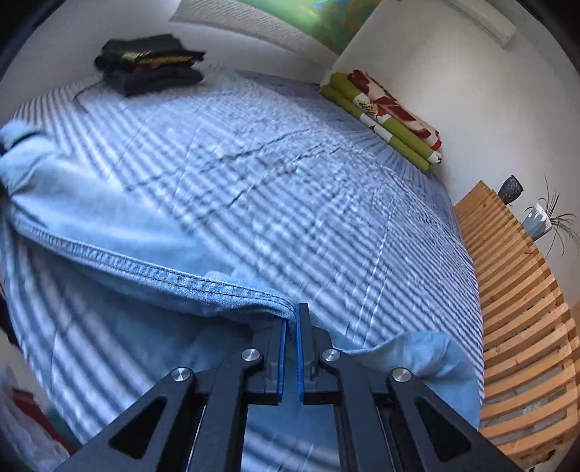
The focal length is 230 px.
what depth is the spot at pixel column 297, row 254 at 277 mm
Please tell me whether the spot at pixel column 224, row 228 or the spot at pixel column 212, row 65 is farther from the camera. the spot at pixel column 212, row 65
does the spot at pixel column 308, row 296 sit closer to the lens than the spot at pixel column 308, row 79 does yep
